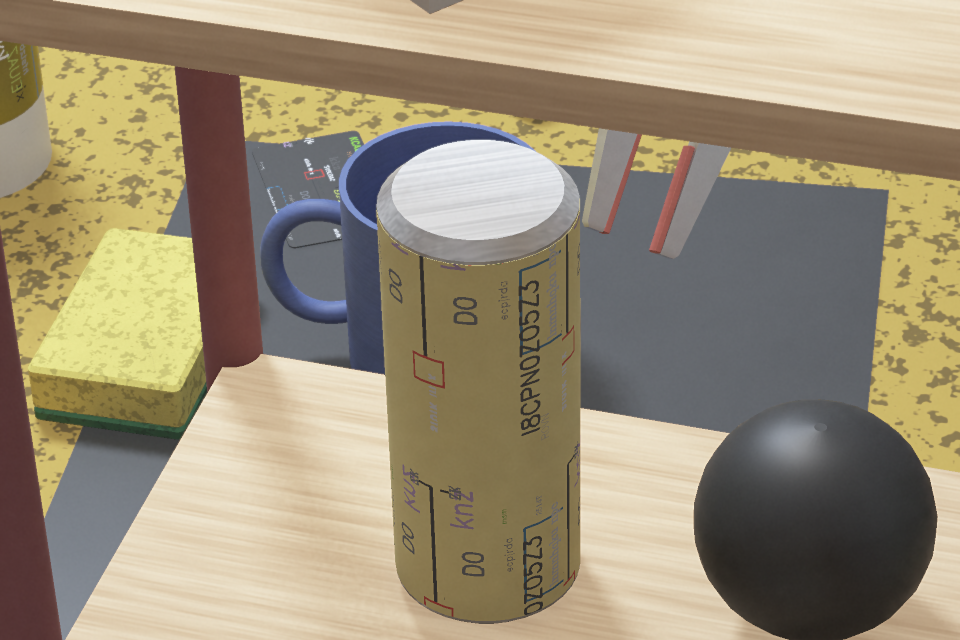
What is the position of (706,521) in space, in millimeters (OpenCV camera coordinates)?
(61, 55, 800)

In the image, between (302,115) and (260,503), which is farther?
(302,115)

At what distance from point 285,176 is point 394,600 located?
608 mm

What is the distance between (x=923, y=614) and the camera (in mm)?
830

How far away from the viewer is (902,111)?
2.046ft

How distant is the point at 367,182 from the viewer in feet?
4.225

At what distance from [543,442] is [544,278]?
0.179ft

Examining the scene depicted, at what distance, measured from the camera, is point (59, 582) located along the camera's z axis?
1.202m

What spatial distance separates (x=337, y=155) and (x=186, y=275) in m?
0.149

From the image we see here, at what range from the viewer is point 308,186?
141.8 cm

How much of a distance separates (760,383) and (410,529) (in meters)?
0.498

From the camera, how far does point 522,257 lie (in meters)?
0.751

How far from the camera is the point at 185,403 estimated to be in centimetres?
126.5

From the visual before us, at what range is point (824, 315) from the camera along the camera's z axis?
1.331 m

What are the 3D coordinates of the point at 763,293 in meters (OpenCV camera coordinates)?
(0.129, -0.012, 1.345)

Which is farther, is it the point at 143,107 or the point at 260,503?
the point at 143,107

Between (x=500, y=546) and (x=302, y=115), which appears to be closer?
(x=500, y=546)
